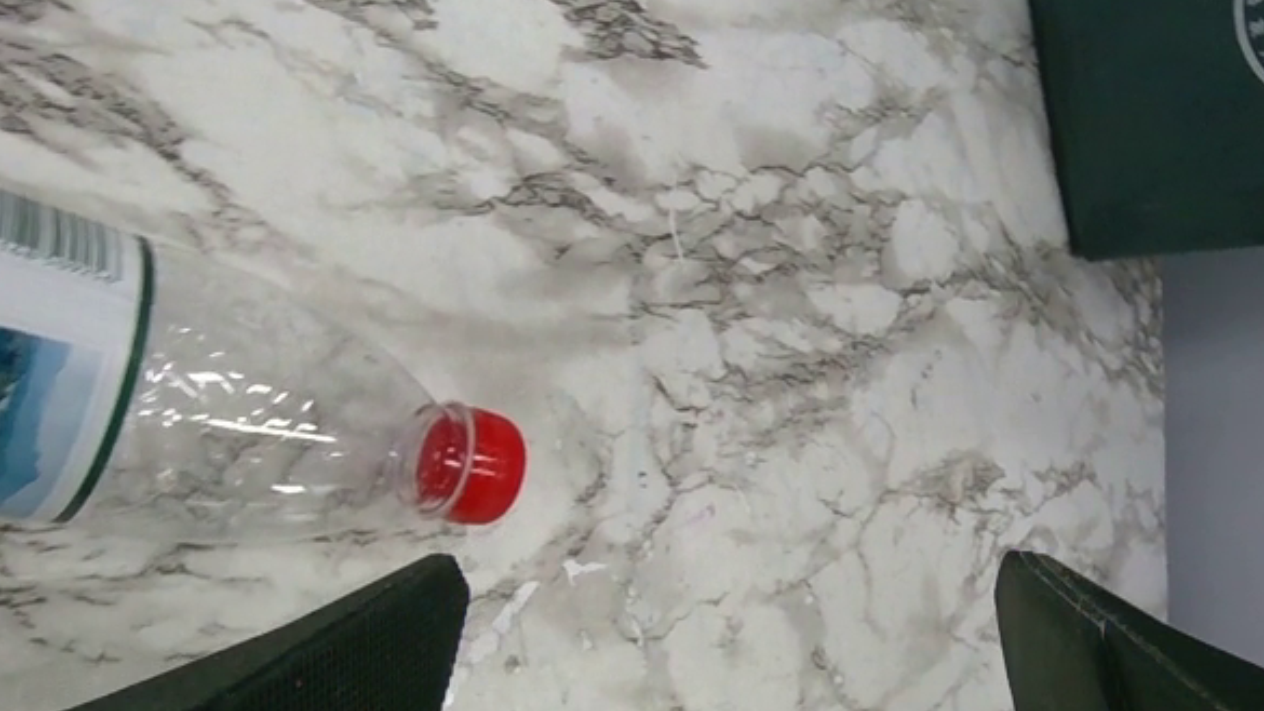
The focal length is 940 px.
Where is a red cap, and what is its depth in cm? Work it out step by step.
Pixel: (476, 485)
Edge pixels: (459, 521), (483, 411)
Size in the image = √((483 - 459)² + (521 - 411)²) = 113 px
Real size ≈ 3.0 cm
Distance = focal length · real size / size in the image = 940 · 3.0 / 113 = 25.0 cm
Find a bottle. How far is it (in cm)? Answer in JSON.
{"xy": [100, 387], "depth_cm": 17.0}
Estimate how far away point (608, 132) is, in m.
0.34
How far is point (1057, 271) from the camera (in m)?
0.64
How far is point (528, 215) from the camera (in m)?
0.32
